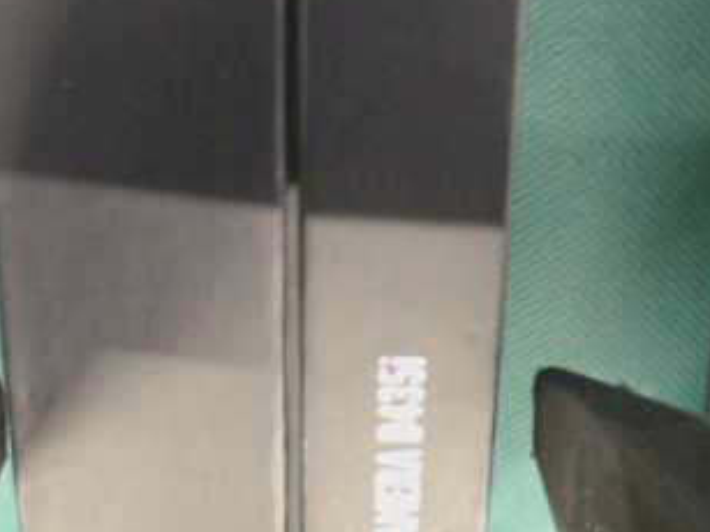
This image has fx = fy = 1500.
Relative to the camera, point <607, 264> sits at a depth of 9.6 inches.
Looking through the camera, point <45, 496> is about 6.2 inches away.
Looking through the camera, point <380, 308> is about 5.9 inches away.
The camera's distance to point <528, 329> comes out to 9.8 inches.
Along the camera's viewing axis, point <521, 484> is 10.3 inches out.
Judging by eye, point <514, 355> is 9.8 inches from the camera.
